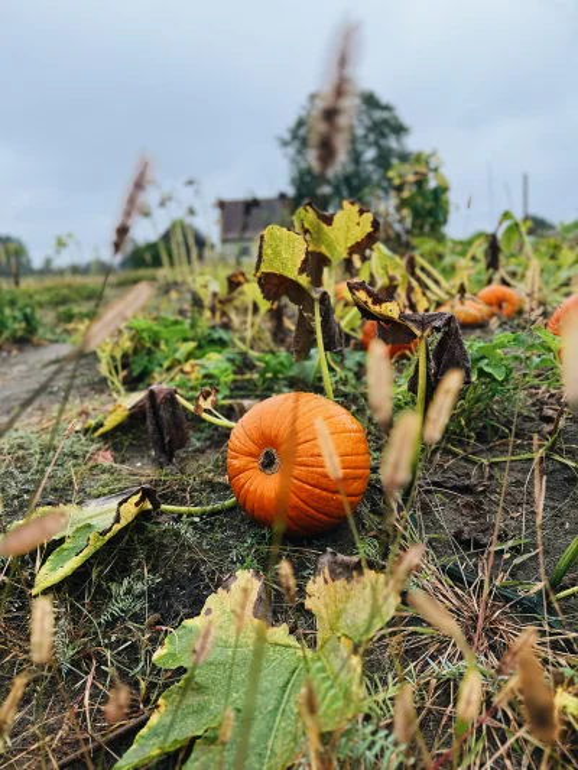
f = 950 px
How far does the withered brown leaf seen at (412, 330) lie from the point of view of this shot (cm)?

149.6

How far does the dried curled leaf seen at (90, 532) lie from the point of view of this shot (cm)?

152.9

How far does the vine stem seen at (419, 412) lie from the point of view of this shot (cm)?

146.6

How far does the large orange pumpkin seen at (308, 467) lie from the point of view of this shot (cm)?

148.8

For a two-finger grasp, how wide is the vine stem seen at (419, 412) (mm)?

11

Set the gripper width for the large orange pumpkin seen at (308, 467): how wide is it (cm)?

23.4

